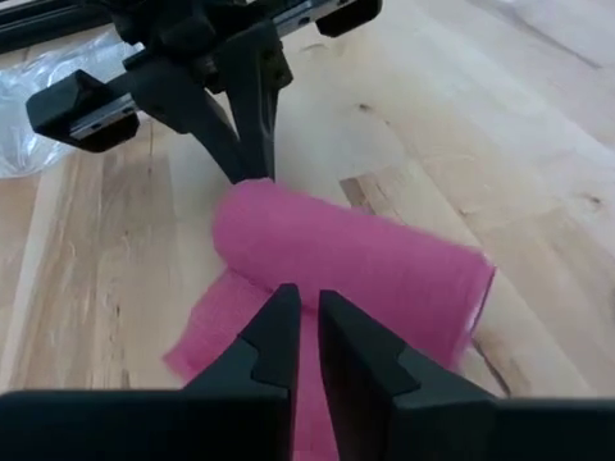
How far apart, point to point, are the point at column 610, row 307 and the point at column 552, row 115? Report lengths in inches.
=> 4.8 inches
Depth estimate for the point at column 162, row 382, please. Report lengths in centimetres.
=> 16.3 centimetres
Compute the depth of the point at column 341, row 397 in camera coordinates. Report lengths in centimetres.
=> 8.2 centimetres
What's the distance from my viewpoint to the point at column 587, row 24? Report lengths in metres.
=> 0.299 metres
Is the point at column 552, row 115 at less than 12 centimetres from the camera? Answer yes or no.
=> no
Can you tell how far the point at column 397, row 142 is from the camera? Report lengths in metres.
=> 0.242 metres
